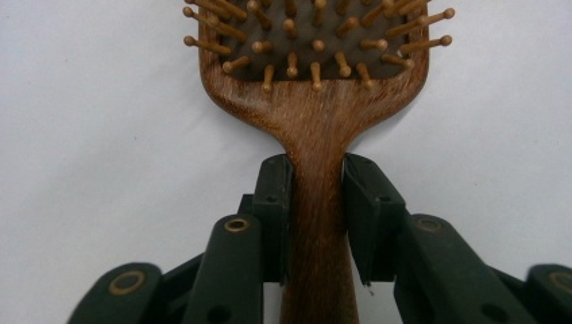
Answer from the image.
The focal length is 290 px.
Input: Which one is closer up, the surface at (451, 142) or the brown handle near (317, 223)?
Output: The brown handle near (317, 223)
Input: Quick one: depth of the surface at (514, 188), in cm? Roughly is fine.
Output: ~11 centimeters
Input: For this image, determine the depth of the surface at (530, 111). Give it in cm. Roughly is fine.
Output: ~11 centimeters
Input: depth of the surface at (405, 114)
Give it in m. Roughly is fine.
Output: ~0.11 meters
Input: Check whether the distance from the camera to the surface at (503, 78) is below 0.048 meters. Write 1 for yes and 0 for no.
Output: 0
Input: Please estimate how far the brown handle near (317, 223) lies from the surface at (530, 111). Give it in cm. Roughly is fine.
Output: ~10 centimeters
